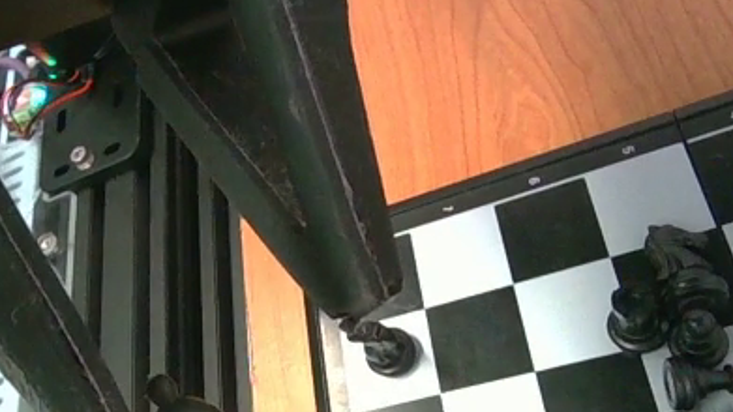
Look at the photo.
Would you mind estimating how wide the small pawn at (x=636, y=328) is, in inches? 0.6 inches.
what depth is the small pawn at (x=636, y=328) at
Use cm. 21.2 centimetres.
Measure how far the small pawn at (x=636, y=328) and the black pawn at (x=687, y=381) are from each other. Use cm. 2.0 centimetres.
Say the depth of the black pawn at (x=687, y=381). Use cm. 20.2 centimetres.
